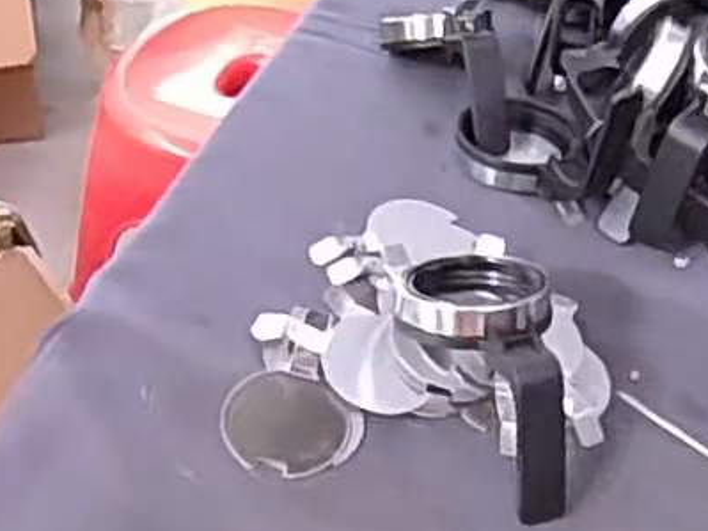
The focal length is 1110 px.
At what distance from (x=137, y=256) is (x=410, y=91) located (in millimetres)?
227

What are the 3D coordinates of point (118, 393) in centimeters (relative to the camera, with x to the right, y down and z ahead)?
(-10.5, 5.7, 49.2)

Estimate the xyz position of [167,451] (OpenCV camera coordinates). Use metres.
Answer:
(-0.081, 0.081, 0.479)

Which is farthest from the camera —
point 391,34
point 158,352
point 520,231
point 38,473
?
point 391,34

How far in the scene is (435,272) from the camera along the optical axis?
528 mm

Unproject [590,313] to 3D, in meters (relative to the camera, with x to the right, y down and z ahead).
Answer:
(0.121, 0.025, 0.570)

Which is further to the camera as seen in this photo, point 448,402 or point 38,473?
point 448,402

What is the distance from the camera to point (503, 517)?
47.0cm

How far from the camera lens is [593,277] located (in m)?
0.59

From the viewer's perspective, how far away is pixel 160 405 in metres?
0.49

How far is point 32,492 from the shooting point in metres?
0.45

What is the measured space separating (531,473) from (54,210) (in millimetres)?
951

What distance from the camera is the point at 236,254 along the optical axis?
57.9 cm

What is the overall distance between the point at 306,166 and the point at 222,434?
0.20 meters

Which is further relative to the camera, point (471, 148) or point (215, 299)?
point (471, 148)

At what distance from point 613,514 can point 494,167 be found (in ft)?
0.78

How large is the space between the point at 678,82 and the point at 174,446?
32.9 cm

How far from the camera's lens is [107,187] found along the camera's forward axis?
106.3cm

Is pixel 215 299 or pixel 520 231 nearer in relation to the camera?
pixel 215 299

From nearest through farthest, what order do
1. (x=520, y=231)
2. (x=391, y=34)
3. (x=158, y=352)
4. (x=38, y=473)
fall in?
1. (x=38, y=473)
2. (x=158, y=352)
3. (x=520, y=231)
4. (x=391, y=34)

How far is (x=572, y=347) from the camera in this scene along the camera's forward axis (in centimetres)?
53.4

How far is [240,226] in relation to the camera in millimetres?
598

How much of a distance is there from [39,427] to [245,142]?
24.0cm
